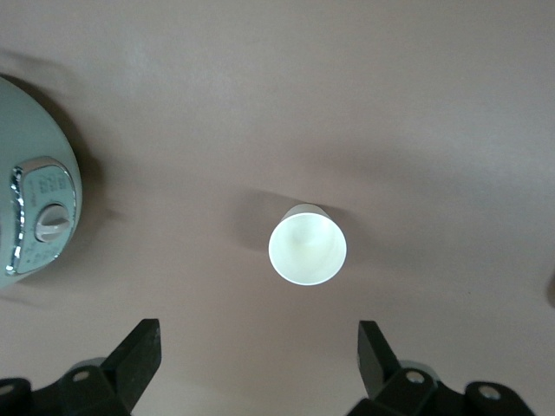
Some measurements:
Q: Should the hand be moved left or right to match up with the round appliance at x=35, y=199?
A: Left.
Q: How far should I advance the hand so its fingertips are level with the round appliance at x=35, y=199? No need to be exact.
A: 16 centimeters.
